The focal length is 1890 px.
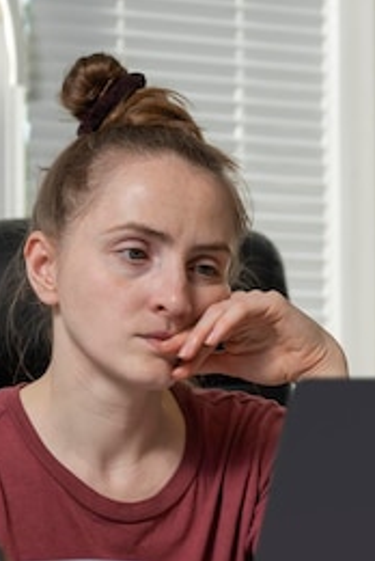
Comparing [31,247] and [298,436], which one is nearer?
[298,436]

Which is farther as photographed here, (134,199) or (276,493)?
(134,199)

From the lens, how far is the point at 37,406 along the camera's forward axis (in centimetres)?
167

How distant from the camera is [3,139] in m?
2.60

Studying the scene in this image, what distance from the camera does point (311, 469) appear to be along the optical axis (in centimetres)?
103

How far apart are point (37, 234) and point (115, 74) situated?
0.18 m

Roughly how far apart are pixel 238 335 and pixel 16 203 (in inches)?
35.5

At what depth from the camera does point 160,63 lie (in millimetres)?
2767

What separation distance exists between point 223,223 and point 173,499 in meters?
0.24

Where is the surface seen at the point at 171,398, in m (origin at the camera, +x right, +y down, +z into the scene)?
(-0.01, 0.11, 1.75)

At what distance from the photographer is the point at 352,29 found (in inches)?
114

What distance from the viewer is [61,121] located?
8.71ft

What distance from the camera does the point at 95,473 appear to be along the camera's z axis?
1636 mm

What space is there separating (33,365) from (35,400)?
22 centimetres

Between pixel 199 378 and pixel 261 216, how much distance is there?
0.90 m

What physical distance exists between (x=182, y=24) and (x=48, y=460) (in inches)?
50.2

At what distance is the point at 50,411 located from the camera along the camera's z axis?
166cm

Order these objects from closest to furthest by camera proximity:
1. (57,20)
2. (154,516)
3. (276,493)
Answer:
(276,493)
(154,516)
(57,20)

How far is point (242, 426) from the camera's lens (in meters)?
1.76

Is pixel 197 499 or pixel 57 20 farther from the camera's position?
pixel 57 20

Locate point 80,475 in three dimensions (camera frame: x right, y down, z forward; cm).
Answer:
(-9, 17, 163)

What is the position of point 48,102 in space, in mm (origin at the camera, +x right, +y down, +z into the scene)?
(-195, -249, 2647)

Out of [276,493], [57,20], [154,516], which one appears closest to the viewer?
[276,493]
